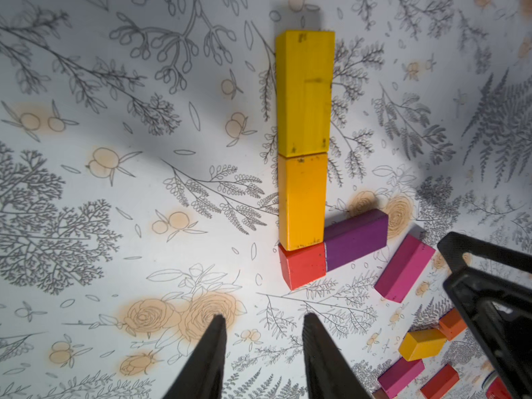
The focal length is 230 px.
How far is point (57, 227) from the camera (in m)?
0.12
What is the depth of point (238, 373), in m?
0.20
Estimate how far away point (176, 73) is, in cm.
11.2
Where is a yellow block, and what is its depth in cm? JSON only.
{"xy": [304, 49], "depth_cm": 11.5}
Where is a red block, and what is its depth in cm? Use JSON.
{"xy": [302, 261], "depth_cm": 16.1}
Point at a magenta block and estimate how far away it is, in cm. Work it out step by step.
Location: (405, 266)
Opposite edges: (385, 298), (421, 242)
Span in pixels = sqrt((421 - 385)**2 + (298 - 242)**2) = 67 px
Real span ~ 5.9 cm
Depth = focal length * real span / span in pixels = 230 * 5.9 / 67 = 20.3 cm
